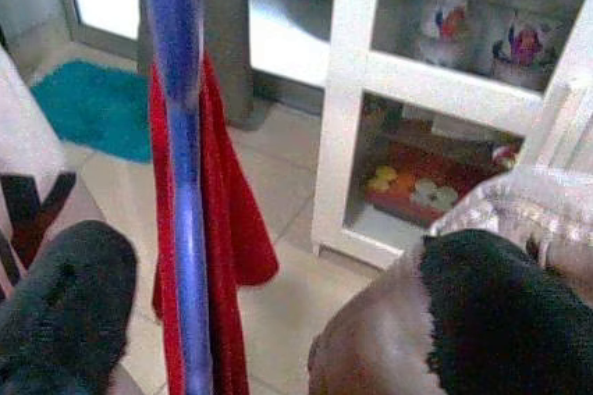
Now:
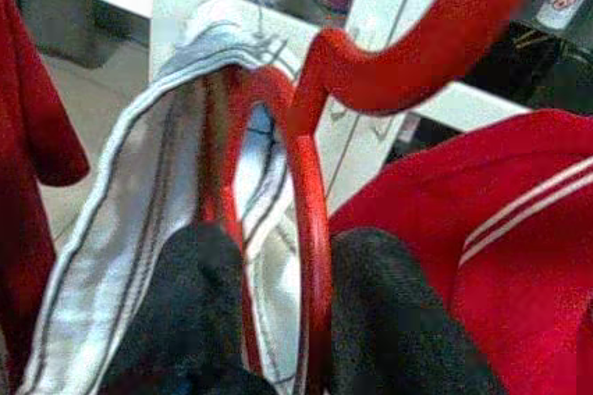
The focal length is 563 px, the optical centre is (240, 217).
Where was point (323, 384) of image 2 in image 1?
on the gripper
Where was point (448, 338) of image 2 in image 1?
on the gripper
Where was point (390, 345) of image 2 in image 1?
on the gripper
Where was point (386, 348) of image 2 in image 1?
on the gripper
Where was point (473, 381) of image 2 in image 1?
on the gripper
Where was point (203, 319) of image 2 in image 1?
on the gripper
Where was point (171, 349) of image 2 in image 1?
on the gripper
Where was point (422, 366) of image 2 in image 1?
on the gripper
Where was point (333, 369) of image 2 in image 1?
on the gripper
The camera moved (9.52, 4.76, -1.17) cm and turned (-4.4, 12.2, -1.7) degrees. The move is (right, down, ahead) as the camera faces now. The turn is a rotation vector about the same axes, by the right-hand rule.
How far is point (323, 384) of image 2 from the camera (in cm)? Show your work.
In image 1: it moves with the camera, so can't triangulate
Depth ~ 8.3 cm
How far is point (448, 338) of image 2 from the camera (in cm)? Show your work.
In image 1: it moves with the camera, so can't triangulate
Depth ~ 6.7 cm
